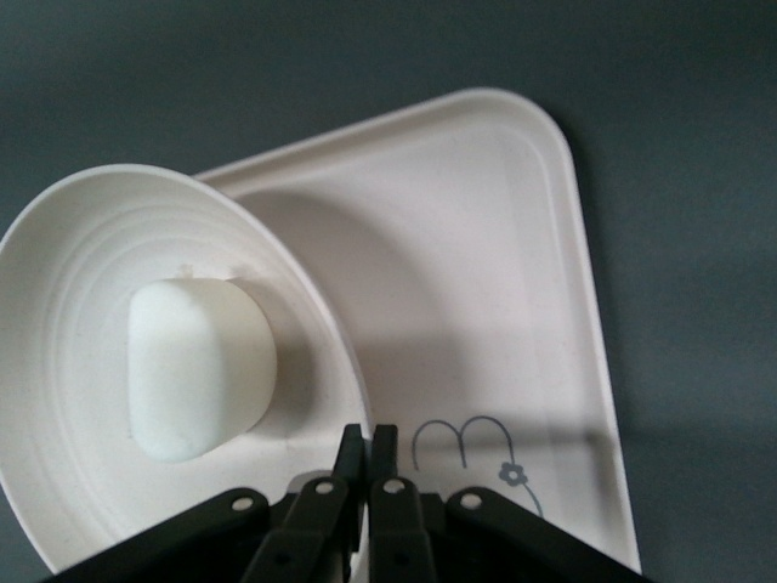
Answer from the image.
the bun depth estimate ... 0.149 m
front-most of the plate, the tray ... the tray
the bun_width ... 0.051 m
